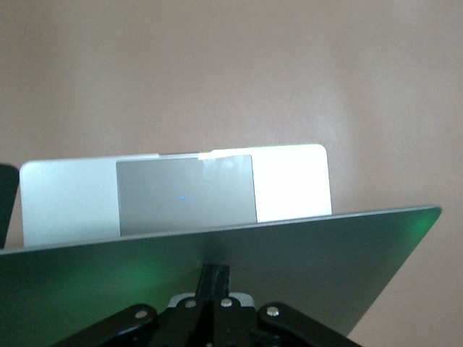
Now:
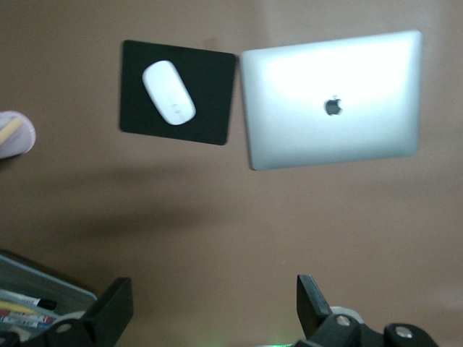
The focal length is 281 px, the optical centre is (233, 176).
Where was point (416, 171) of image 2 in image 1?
out of view
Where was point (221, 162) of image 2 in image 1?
out of view
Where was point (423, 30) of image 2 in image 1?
[326, 145]
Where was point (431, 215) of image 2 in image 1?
out of view
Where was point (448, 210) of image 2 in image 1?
out of view
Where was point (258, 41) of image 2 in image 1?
[63, 147]
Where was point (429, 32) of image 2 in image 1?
[334, 148]
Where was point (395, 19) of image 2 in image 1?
[286, 128]
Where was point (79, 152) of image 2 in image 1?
out of view
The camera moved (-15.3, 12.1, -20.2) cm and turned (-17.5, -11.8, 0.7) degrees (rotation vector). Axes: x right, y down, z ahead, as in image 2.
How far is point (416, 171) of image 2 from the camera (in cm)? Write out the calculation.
Same point in image 1: out of view, so can't triangulate
Depth by eye ≈ 52.4 cm
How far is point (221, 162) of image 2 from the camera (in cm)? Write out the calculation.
Same point in image 1: out of view, so can't triangulate
Depth by eye ≈ 53.3 cm
